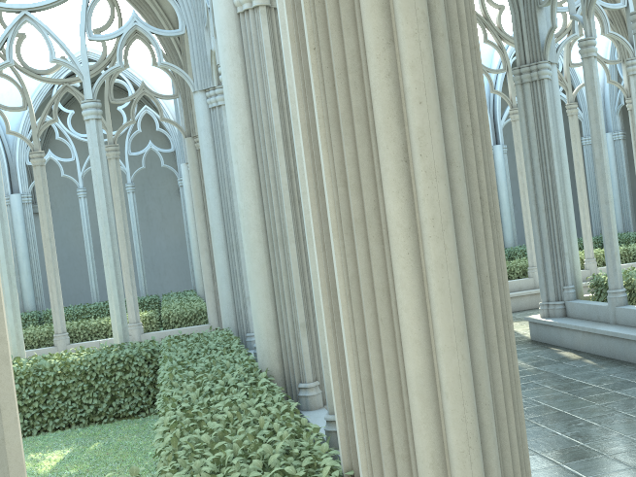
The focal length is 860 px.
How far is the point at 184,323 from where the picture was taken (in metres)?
16.7

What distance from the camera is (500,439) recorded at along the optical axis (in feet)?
11.0

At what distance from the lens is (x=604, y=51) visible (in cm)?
2782

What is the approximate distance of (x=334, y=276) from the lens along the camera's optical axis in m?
3.74

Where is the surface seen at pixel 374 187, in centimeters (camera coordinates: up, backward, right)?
(20, -328, 22)

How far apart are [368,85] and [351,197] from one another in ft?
1.40

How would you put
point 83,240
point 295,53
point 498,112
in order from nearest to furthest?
point 295,53 < point 498,112 < point 83,240

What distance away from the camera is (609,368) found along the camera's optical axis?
985 centimetres

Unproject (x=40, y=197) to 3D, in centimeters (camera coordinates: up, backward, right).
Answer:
(72, -1572, -490)

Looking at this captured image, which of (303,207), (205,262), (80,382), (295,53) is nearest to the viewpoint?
(295,53)

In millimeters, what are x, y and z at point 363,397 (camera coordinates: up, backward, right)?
(-620, -3342, 178)

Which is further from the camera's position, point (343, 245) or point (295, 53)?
point (295, 53)

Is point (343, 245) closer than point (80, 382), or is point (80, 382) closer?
point (343, 245)

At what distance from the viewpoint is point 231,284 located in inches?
457

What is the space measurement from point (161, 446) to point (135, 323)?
11297 mm

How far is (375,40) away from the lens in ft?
10.5

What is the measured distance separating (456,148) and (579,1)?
1046 cm

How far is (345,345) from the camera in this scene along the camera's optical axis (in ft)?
11.1

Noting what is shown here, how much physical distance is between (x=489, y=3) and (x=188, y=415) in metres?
14.0

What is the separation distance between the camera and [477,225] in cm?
335

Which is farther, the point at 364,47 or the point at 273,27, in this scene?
the point at 273,27

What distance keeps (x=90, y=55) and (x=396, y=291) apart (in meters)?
22.5

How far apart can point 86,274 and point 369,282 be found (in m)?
26.0
